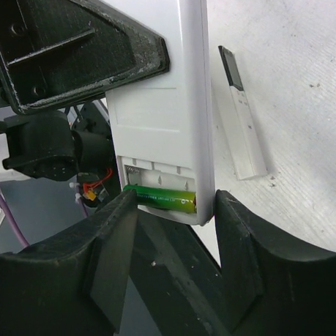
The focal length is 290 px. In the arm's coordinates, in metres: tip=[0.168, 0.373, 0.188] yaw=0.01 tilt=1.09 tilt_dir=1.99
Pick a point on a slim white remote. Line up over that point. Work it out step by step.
Slim white remote: at (241, 117)
Going straight down, the gripper lands at: (175, 195)
Gap right in the image ≈ -0.036 m, after correcting for the viewing angle (in raw pixels, the point is right of the landing spot)
Gap up in the image ≈ 0.075 m
Image right, in the arm's axes = (cos(yaw), sin(yaw)) = (cos(0.01), sin(0.01)) = (1.000, 0.010)
Image up, in the arm's axes = (-sin(yaw), cos(yaw)) = (-0.010, 1.000)
Move = gap right · image right + gap up · image up = -0.036 · (1.000, 0.010) + 0.075 · (-0.010, 1.000) = (-0.037, 0.075) m
Target = tip + move = (0.168, 0.373) + (-0.037, 0.075) = (0.131, 0.448) m
Length of the move = √((-0.037)² + 0.075²) = 0.084 m
Lined up before the move (within 0.02 m)? 0.084 ≥ 0.02, so no
